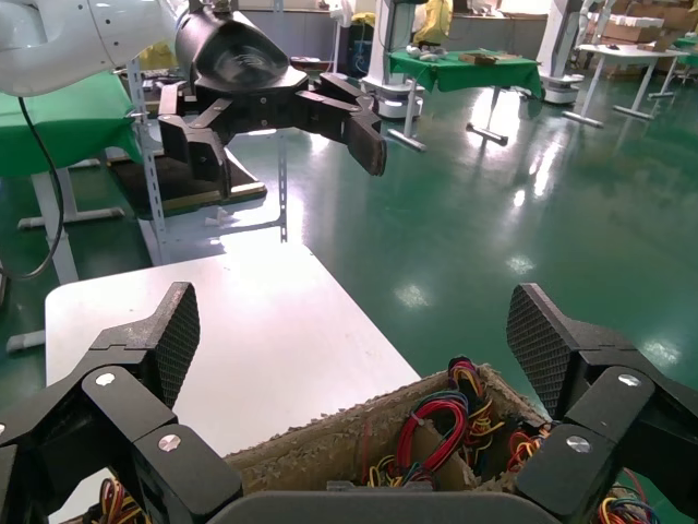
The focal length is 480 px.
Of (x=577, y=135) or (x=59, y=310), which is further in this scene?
(x=577, y=135)

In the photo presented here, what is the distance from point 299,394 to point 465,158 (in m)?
3.098

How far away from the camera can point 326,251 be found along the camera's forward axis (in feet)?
7.739

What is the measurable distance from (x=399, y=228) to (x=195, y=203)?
1237 millimetres

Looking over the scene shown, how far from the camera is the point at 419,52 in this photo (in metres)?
3.495

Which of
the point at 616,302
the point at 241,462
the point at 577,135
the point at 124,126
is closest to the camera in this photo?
the point at 241,462

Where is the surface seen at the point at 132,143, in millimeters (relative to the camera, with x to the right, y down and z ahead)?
(-626, -342, 1338)

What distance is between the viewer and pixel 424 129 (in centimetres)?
411.5

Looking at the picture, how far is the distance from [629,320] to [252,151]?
260.6cm

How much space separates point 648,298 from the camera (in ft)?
7.225

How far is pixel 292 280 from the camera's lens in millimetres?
997

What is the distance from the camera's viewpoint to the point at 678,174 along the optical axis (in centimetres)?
354.2

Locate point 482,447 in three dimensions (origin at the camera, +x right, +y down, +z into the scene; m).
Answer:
(0.121, 0.169, 0.438)

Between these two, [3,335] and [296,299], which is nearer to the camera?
[296,299]

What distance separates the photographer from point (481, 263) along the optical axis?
2.340m

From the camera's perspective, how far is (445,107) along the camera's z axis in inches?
186.23

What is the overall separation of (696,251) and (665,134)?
222.1 centimetres

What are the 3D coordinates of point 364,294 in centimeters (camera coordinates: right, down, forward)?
(6.5, 14.0, 207.8)

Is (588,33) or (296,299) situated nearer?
(296,299)

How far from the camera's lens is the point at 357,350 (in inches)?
32.69

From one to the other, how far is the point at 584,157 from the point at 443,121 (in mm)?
1225

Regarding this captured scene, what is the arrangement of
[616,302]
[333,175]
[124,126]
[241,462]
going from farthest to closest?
[333,175] → [616,302] → [124,126] → [241,462]

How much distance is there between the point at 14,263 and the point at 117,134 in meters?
1.123
